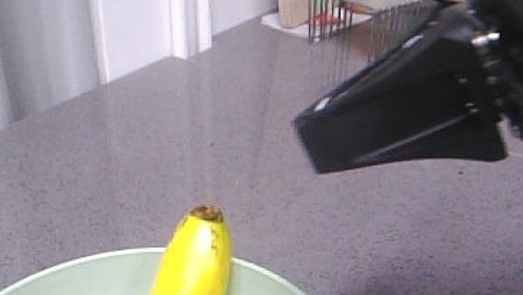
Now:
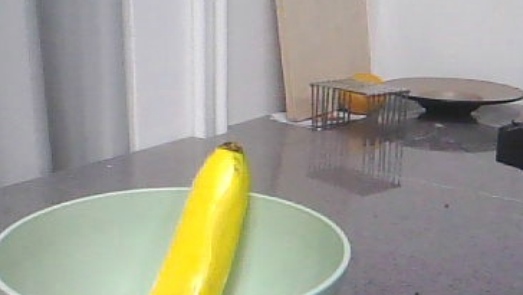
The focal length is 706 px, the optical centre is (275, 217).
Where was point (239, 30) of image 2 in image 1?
out of view
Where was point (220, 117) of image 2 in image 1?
[203, 31]
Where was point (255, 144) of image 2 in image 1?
[242, 69]
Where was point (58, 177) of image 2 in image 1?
[18, 130]
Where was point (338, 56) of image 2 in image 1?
out of view
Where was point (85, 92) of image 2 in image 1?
[42, 24]
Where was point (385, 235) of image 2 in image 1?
[390, 221]
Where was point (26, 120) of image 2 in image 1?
out of view
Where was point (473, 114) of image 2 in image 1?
hidden
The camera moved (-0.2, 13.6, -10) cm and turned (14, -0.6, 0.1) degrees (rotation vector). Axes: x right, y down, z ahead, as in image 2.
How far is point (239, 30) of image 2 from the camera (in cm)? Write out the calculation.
Same point in image 1: out of view, so can't triangulate
Estimated depth ≈ 103.5 cm
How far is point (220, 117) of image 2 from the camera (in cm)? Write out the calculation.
Same point in image 1: (203, 31)
Lens distortion: small
Without the rotation = (203, 31) rotated by (-14, 0.6, -0.1) degrees = (213, 208)
Disparity in y = 208 − 117 = 91 px
Pixels from centre = 208 − 217 = -9 px
Depth = (focal length × move down − pixels from centre × move ahead) ÷ disparity = (706 × 13.6 − (-9) × (-10)) ÷ 91 = (9601.6 − 90) ÷ 91 = 9511.6 ÷ 91 = 104.5 cm
